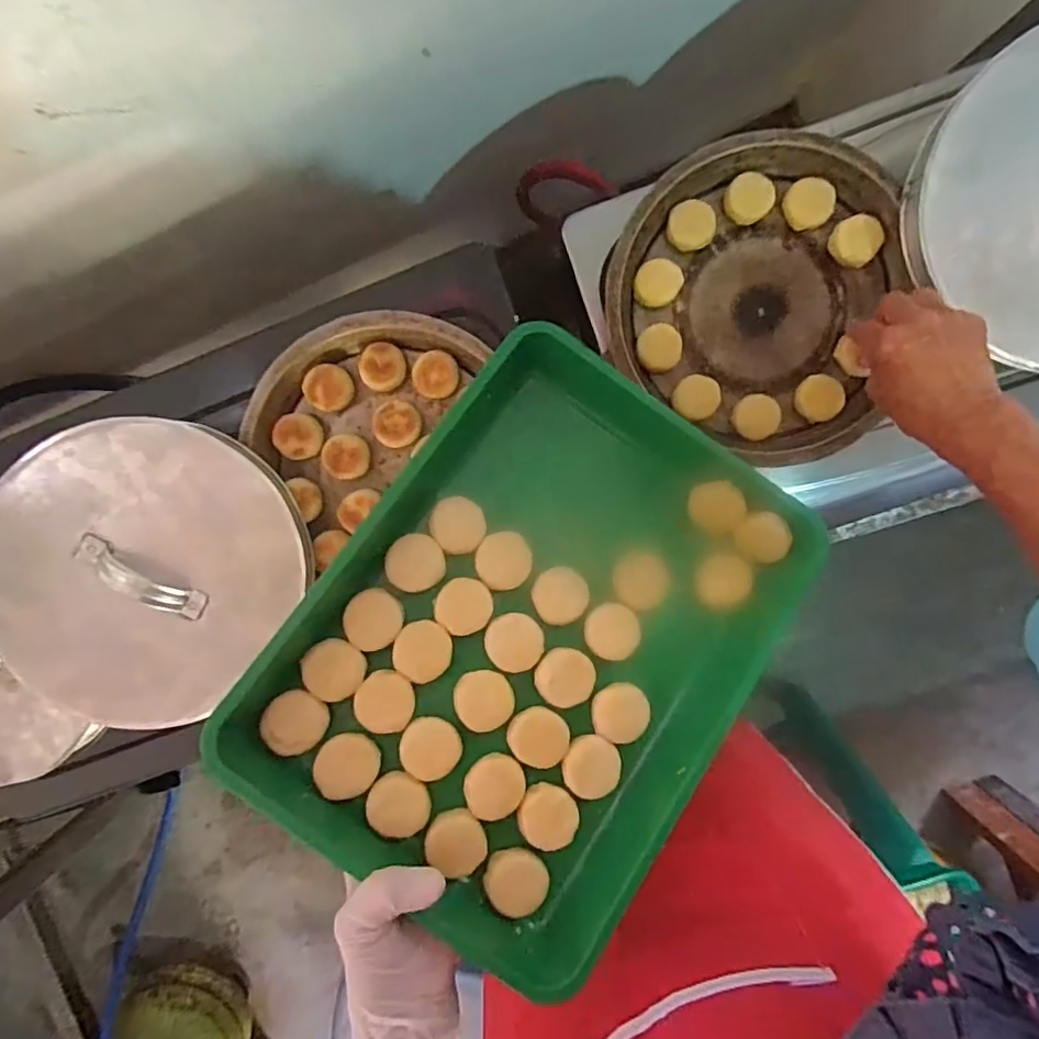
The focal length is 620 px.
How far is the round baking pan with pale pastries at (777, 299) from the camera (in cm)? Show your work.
Opposite edges: (762, 130), (762, 466)
True size: about 28.6 cm
Size in pixels = 466 - 130 = 336 px
Depth = focal length * true size / size in pixels = 620 * 28.6 / 336 = 52.8 cm
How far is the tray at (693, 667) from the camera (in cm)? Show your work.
Opposite edges: (682, 419), (353, 877)
True size: about 38.1 cm
Size in pixels = sqrt((682 - 353)^2 + (877 - 419)^2) = 564 px
Depth = focal length * true size / size in pixels = 620 * 38.1 / 564 = 41.9 cm
